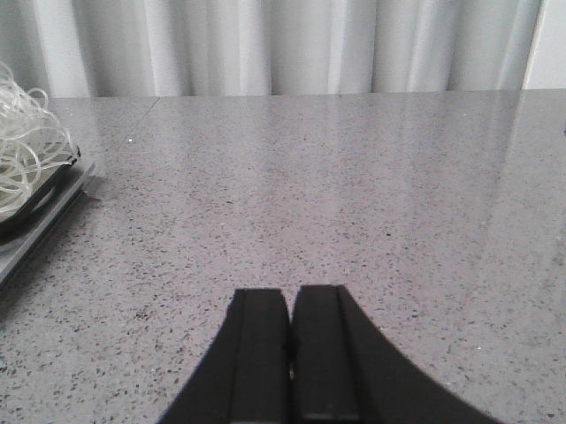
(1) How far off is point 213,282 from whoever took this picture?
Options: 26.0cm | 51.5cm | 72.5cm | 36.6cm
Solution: 26.0cm
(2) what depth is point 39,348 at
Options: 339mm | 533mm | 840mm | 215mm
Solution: 215mm
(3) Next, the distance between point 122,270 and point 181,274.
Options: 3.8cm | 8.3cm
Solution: 3.8cm
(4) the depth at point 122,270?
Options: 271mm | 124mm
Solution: 271mm
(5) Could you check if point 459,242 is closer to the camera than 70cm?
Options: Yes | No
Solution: Yes
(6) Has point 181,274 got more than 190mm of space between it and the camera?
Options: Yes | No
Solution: Yes
